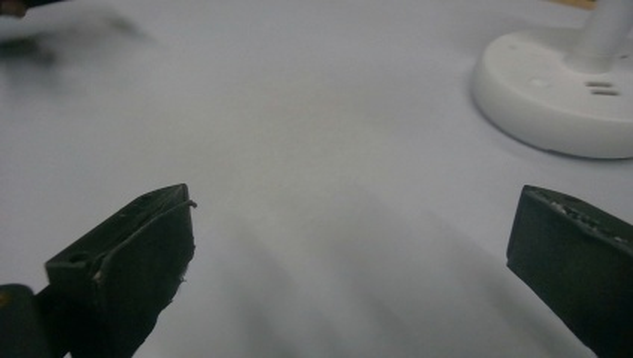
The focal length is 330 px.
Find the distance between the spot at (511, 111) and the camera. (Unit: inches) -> That's 7.4 in.
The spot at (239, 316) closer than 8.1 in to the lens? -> Yes
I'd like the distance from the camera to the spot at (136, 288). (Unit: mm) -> Roughly 64 mm from the viewpoint.
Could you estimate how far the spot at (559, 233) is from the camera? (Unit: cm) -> It's roughly 7.2 cm from the lens.
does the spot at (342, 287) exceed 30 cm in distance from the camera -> No
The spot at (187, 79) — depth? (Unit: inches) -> Around 10.6 in.
